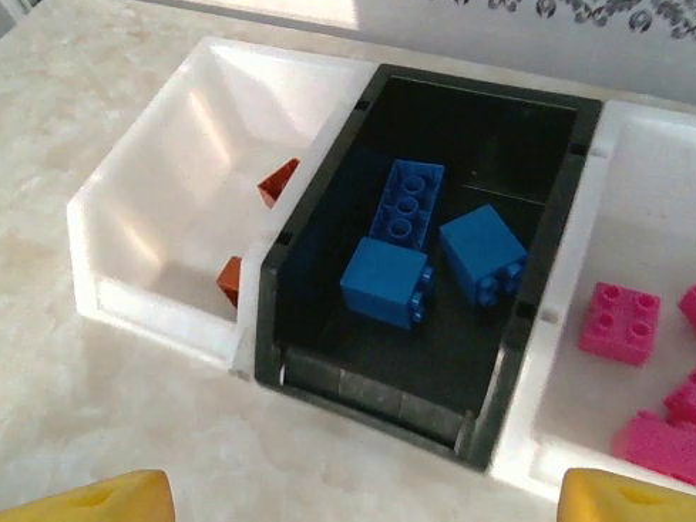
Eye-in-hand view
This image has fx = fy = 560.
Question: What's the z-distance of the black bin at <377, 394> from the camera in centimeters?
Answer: around 25 centimetres

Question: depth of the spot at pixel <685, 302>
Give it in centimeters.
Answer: around 27 centimetres

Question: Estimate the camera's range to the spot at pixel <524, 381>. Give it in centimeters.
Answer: around 22 centimetres

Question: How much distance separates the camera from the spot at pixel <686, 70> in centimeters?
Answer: around 36 centimetres

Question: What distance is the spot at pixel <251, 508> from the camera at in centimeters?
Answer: around 28 centimetres

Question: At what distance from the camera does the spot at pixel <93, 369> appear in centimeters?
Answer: around 34 centimetres

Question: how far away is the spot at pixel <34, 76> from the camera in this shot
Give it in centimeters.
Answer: around 51 centimetres

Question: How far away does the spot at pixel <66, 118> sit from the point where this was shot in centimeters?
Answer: around 47 centimetres

